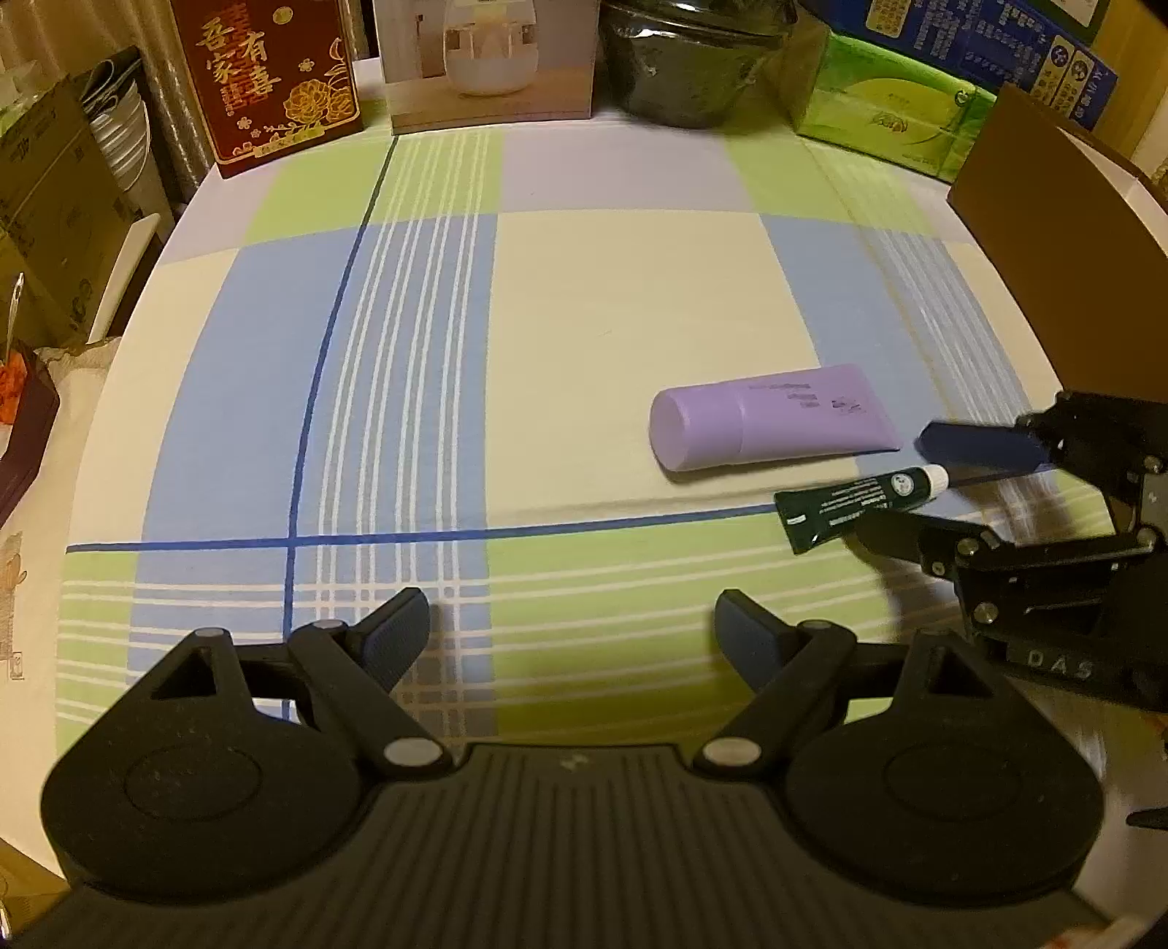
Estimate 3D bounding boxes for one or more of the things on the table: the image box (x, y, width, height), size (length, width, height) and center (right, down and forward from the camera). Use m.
- purple squeeze tube: [649, 364, 253, 108]; [0.107, 0.037, 0.030]; [0.075, -0.023, 0.194] m

